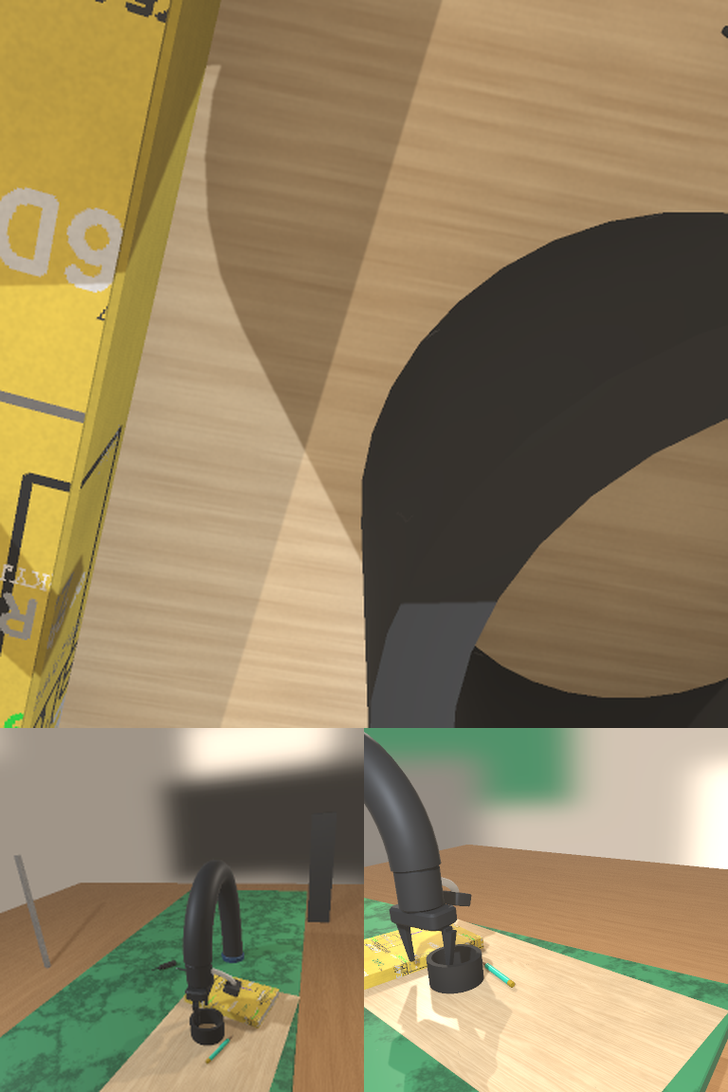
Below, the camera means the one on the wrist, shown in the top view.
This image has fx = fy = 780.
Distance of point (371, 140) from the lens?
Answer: About 10.7 centimeters
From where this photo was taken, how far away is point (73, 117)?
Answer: About 8.3 centimeters
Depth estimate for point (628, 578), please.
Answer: About 13.0 centimeters
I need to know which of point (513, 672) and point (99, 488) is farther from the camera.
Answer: Point (513, 672)
